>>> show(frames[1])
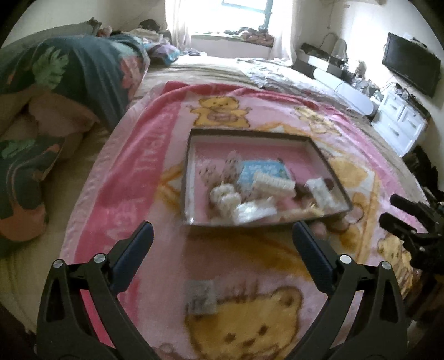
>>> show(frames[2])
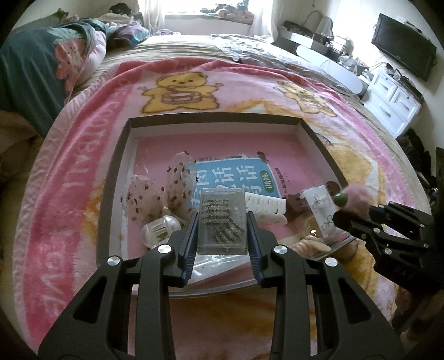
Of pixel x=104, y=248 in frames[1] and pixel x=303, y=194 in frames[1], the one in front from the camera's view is pixel x=104, y=248 in frames[1].
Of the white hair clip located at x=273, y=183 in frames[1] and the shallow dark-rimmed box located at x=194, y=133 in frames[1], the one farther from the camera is the shallow dark-rimmed box.
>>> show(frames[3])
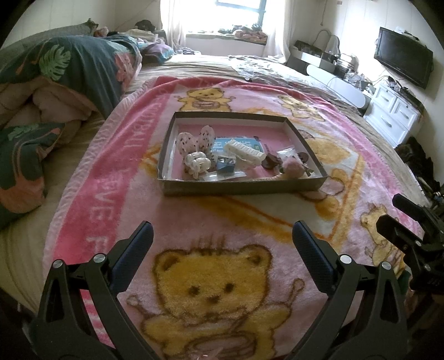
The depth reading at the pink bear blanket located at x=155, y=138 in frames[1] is 383 millimetres.
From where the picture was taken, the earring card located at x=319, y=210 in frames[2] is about 177 millimetres away.
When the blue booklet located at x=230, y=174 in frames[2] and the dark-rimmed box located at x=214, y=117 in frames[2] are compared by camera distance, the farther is the dark-rimmed box.
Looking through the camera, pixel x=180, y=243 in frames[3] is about 211 millimetres away.
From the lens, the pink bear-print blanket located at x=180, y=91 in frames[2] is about 354 millimetres away.
